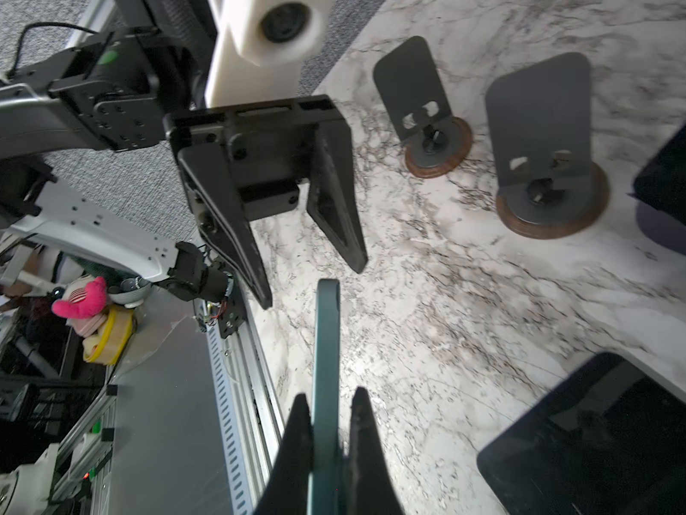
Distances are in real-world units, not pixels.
Between pixel (596, 324) and pixel (615, 143), the distance is 173 mm.
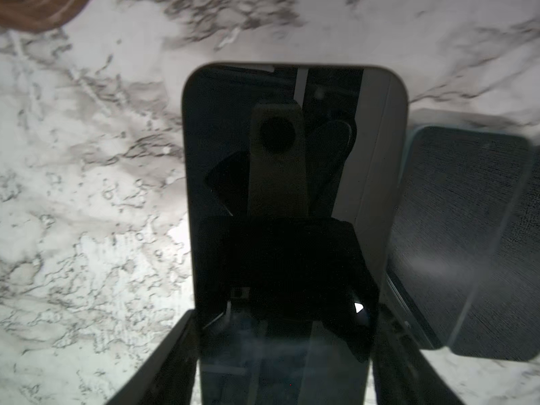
Between pixel (438, 169) and pixel (150, 276), the distance is 193 mm.
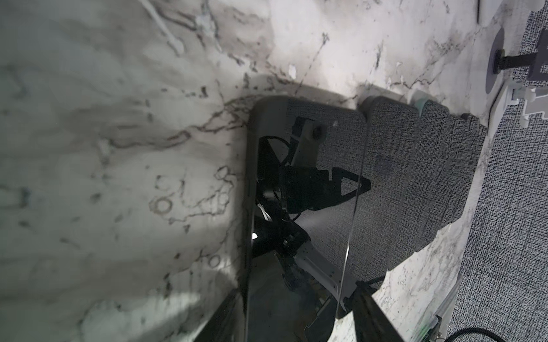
Between pixel (313, 139) and pixel (198, 125), the distance is 48 mm.
